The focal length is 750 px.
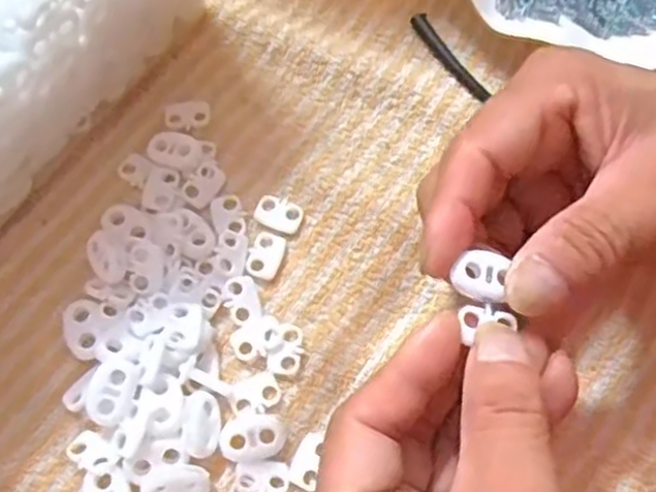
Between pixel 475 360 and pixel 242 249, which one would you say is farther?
pixel 242 249

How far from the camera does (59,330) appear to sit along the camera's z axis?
270 mm

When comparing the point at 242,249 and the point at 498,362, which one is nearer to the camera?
the point at 498,362

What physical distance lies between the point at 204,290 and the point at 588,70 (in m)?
0.151

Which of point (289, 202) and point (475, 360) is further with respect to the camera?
point (289, 202)

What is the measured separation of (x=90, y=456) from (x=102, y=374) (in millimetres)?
28

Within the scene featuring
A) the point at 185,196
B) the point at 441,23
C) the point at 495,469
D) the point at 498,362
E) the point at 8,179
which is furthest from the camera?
the point at 441,23

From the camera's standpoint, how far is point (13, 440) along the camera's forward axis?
0.258 metres

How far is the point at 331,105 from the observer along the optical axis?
1.046 ft

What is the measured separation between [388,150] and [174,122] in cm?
8.9

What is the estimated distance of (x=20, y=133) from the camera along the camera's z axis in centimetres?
24.8

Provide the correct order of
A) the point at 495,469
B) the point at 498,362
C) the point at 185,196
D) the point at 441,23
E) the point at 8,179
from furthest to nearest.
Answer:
1. the point at 441,23
2. the point at 185,196
3. the point at 8,179
4. the point at 498,362
5. the point at 495,469

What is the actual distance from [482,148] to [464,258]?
35mm

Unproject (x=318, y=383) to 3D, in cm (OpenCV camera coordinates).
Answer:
(-0.3, 5.0, 27.2)

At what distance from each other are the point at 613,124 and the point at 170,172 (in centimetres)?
16.2

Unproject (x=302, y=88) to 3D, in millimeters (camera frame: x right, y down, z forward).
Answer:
(-11, -67, 321)

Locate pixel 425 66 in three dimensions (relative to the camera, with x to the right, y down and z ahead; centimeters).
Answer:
(4.2, -7.8, 32.7)

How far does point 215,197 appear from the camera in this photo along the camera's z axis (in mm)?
296

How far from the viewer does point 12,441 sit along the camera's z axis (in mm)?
258

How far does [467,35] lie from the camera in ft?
1.102

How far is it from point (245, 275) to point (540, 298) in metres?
0.113

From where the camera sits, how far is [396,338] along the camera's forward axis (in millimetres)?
279

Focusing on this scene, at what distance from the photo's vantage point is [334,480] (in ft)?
0.670
